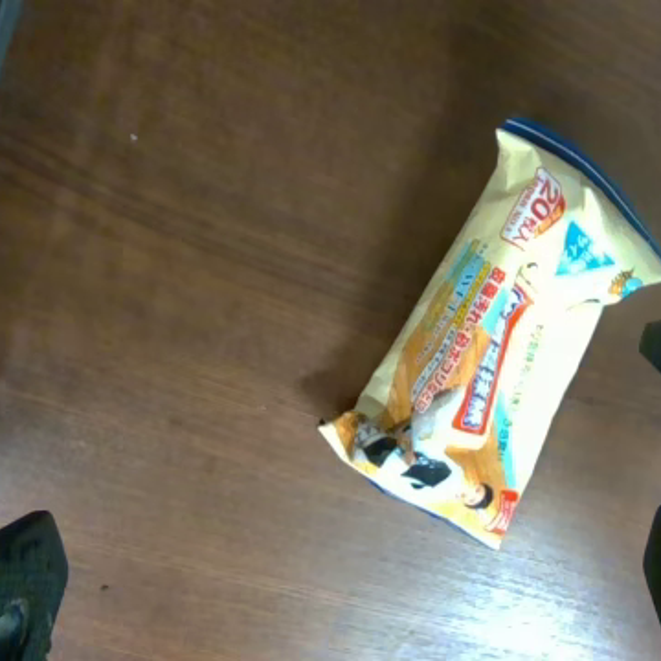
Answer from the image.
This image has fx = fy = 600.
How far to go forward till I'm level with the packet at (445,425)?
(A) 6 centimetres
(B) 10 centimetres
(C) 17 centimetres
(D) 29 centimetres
(C) 17 centimetres
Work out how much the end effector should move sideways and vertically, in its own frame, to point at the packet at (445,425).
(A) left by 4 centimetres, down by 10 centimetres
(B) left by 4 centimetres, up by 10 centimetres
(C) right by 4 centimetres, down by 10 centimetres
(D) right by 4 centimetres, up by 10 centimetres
(C) right by 4 centimetres, down by 10 centimetres
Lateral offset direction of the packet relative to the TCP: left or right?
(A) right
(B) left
(A) right
